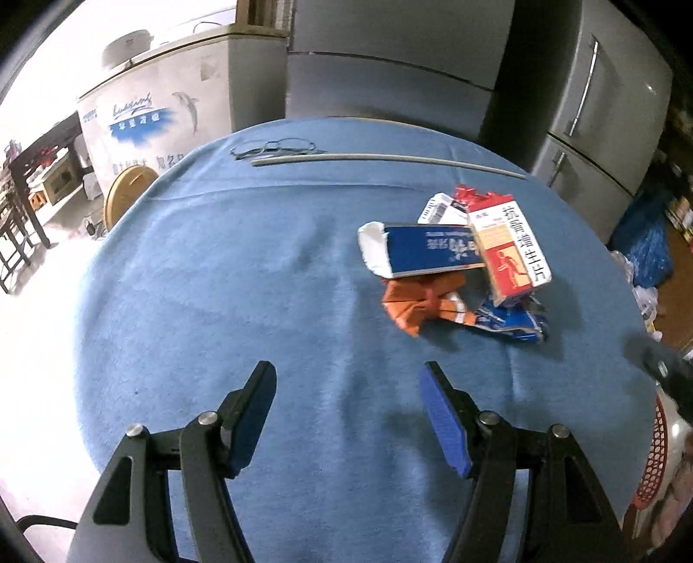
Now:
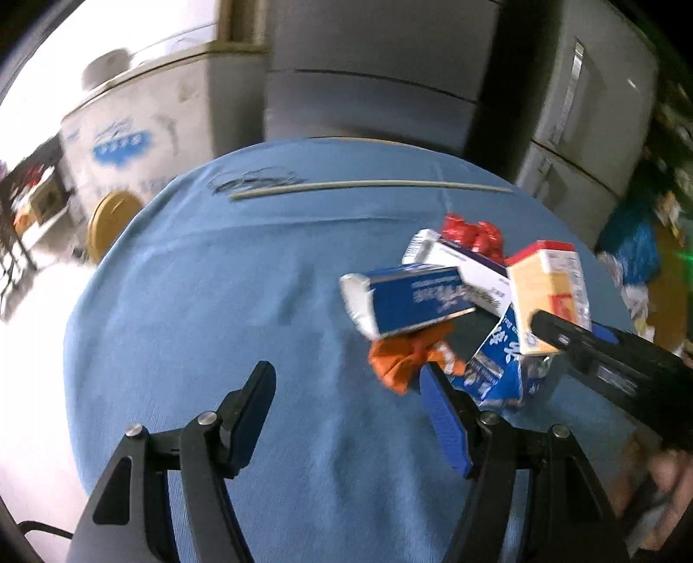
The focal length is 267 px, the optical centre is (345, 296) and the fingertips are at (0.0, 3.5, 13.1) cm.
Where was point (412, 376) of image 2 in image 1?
[423, 322]
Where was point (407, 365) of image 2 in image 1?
[420, 310]
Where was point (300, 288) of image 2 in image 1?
[317, 239]
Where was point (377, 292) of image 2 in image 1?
[391, 235]
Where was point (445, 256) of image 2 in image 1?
[457, 218]
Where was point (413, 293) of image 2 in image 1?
[427, 240]
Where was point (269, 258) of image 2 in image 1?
[287, 214]
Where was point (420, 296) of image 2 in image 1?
[433, 244]
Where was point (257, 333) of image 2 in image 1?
[272, 278]
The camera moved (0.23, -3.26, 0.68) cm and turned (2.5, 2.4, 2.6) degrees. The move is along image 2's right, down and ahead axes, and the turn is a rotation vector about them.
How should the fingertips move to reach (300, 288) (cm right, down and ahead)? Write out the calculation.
Match in image 1: (317, 239)
Lens distortion: small
Without the rotation = (317, 239) rotated by (-2.5, -2.4, -2.6) degrees = (304, 252)
Shift in y = 252 - 288 = -36 px
Pixels from centre = 252 - 296 = -44 px
Depth = (focal length × move down - pixels from centre × move ahead) / shift = (267 × (-3.26) - (-44) × 0.68) / (-36) = (-870.42 - (-29.92)) / (-36) = -840.5 / (-36) = 23.3 cm
Right of the camera = (x - centre x) × depth / focal length = (300 - 345) × 23.3 / 267 = -3.9 cm
Down from the camera = (y - centre y) × depth / focal length = (288 - 296) × 23.3 / 267 = -0.7 cm
Offset = (right, down, depth) - fingertips = (-3.9, -0.7, 23.3) - (0.0, 3.5, 13.1) = (-3.9, -4.2, 10.2) cm
Between the fingers? no
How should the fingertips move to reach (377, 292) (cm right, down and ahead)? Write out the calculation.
Match in image 1: (391, 235)
Lens distortion: small
Without the rotation = (391, 235) rotated by (-2.5, -2.4, -2.6) degrees = (377, 246)
Shift in y = 246 - 292 = -46 px
Pixels from centre = 246 - 296 = -50 px
Depth = (focal length × move down - pixels from centre × move ahead) / shift = (267 × (-3.26) - (-50) × 0.68) / (-46) = (-870.42 - (-34)) / (-46) = -836.42 / (-46) = 18.2 cm
Right of the camera = (x - centre x) × depth / focal length = (377 - 345) × 18.2 / 267 = 2.2 cm
Down from the camera = (y - centre y) × depth / focal length = (292 - 296) × 18.2 / 267 = -0.3 cm
Offset = (right, down, depth) - fingertips = (2.2, -0.3, 18.2) - (0.0, 3.5, 13.1) = (2.2, -3.8, 5.1) cm
Between the fingers? no
